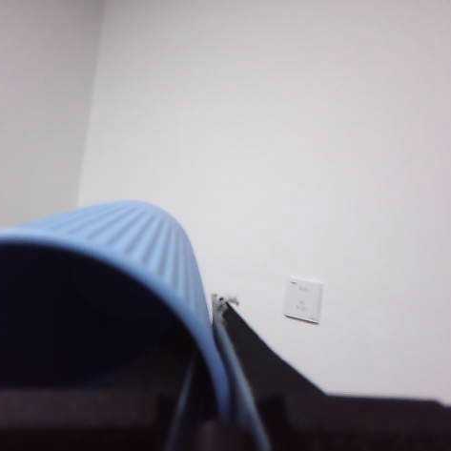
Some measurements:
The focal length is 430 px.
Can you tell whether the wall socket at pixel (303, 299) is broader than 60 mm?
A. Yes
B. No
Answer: A
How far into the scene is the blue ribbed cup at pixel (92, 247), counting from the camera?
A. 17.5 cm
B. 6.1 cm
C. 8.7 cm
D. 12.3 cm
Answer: C
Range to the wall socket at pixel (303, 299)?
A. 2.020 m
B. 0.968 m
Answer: B
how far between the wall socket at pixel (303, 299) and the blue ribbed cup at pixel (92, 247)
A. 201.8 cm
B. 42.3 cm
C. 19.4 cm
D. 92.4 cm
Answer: D
